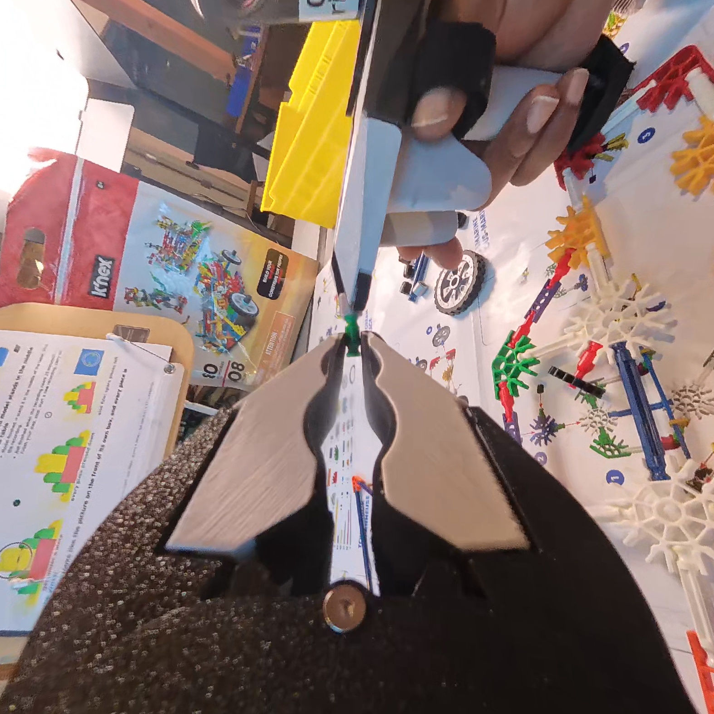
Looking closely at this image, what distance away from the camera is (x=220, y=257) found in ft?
1.644

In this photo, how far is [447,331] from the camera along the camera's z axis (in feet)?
0.871

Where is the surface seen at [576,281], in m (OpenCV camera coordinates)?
(0.111, -0.037, 0.189)

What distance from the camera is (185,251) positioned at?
489 millimetres

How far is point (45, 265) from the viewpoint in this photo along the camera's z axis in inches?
17.07

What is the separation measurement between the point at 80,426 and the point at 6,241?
0.731ft

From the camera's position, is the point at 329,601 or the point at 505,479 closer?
the point at 329,601

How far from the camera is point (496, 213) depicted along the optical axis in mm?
252

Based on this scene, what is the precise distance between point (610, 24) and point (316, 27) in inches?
16.52

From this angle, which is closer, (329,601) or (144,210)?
(329,601)

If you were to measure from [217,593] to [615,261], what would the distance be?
0.202 metres

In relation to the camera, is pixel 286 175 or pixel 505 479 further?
pixel 286 175

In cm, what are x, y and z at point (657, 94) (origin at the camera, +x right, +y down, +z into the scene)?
(13.6, -11.7, 17.3)

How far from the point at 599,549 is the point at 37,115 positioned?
0.743 meters

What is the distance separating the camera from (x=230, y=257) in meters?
0.505

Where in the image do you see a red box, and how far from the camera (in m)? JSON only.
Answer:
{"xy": [146, 256], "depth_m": 0.478}

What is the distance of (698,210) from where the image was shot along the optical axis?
151 mm

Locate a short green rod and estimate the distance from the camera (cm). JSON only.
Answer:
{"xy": [351, 328], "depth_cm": 14.4}

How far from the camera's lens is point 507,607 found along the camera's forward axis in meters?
0.054
